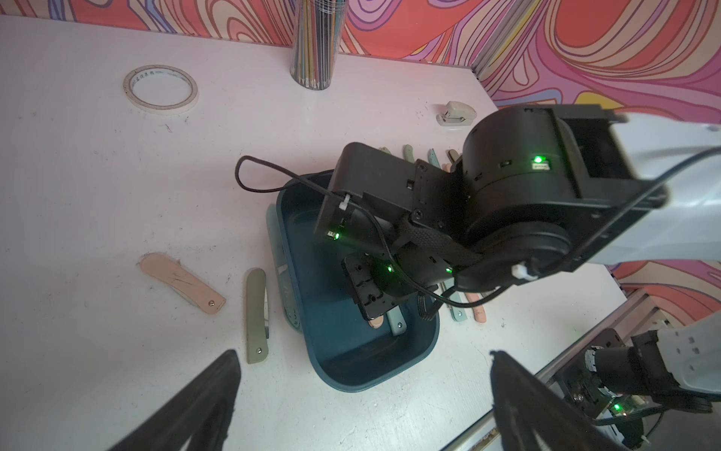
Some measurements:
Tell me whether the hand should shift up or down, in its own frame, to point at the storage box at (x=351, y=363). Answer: down
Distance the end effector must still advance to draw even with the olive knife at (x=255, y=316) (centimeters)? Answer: around 15.3cm
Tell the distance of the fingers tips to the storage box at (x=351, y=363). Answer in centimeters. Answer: around 22.9cm
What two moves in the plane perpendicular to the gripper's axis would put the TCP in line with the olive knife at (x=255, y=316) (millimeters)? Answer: left 124mm and down 137mm
